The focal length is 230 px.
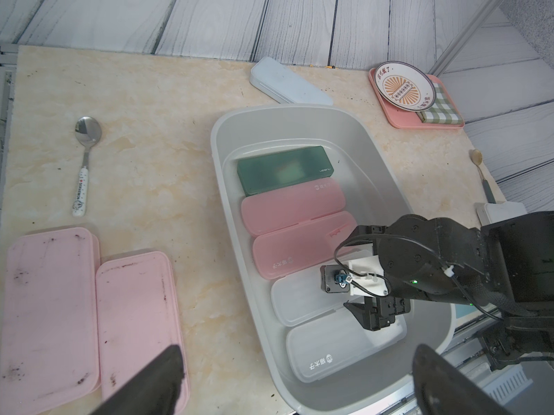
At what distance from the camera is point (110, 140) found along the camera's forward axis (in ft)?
1.421

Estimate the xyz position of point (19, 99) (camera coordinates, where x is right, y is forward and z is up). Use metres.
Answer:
(-0.430, 0.428, 0.169)

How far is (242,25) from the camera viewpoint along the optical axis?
546 mm

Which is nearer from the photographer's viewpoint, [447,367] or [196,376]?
[447,367]

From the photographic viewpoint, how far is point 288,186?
0.447 metres

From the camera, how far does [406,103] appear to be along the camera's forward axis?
0.656 metres

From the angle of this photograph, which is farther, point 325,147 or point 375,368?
point 325,147

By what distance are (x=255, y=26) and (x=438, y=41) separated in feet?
1.915

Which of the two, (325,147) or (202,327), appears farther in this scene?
(325,147)

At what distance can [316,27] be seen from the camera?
59.7 centimetres

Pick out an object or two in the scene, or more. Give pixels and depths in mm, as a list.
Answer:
- green case [285, 172]: 455 mm

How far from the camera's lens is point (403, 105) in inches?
25.41

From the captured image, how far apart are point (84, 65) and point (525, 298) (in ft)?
2.380

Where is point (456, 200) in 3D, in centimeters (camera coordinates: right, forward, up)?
(46.3, 57.4, 1.7)

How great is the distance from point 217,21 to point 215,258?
18.60 inches

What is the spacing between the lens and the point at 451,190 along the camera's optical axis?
1.914ft

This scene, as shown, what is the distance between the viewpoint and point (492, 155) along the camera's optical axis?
0.687 m

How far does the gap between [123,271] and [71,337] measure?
8.5 centimetres
